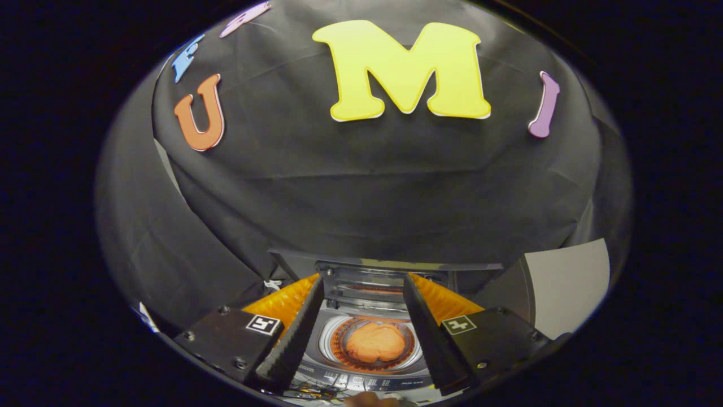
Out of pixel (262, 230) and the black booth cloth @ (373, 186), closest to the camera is the black booth cloth @ (373, 186).
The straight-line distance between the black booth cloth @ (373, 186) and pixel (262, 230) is 0.57 meters.
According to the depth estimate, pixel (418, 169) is 0.46 meters from the camera.
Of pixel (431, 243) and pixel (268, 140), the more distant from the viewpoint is pixel (431, 243).
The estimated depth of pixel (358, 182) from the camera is 0.50 meters.
